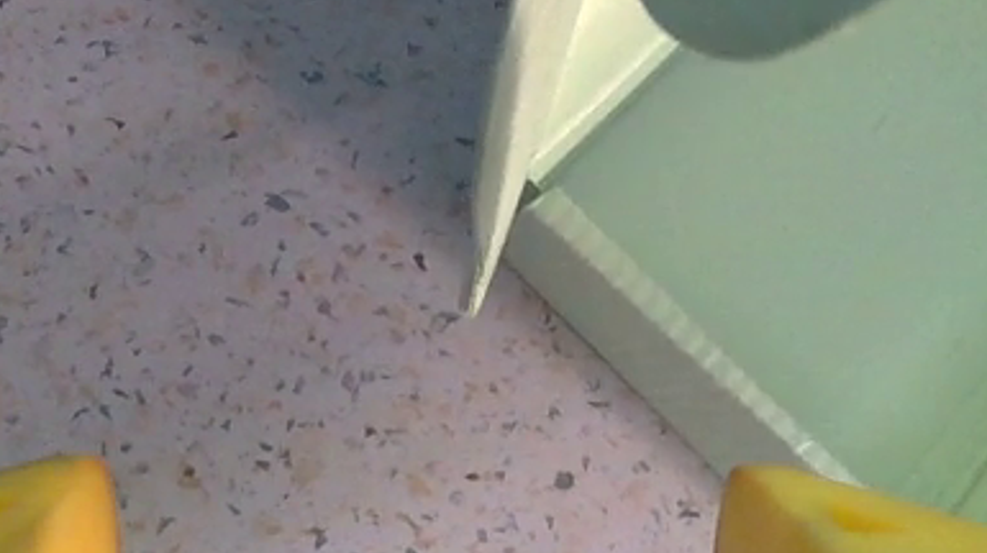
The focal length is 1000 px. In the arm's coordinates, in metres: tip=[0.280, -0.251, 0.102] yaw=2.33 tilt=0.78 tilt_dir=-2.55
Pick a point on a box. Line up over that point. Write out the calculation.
Box: at (906, 257)
Where the gripper would land: (336, 486)
Gap right in the picture ≈ 0.116 m
Gap up in the picture ≈ 0.045 m
Picture right, in the arm's axes = (cos(yaw), sin(yaw)) = (cos(2.33), sin(2.33)) = (-0.688, 0.725)
Picture up, in the arm's axes = (-sin(yaw), cos(yaw)) = (-0.725, -0.688)
Move = gap right × picture right + gap up × picture up = 0.116 × (-0.688, 0.725) + 0.045 × (-0.725, -0.688) = (-0.112, 0.053) m
New position = tip + move = (0.280, -0.251) + (-0.112, 0.053) = (0.168, -0.198) m
Length of the move = √((-0.112)² + 0.053²) = 0.124 m
Lined up to begin with (within 0.02 m)? 0.124 ≥ 0.02, so no
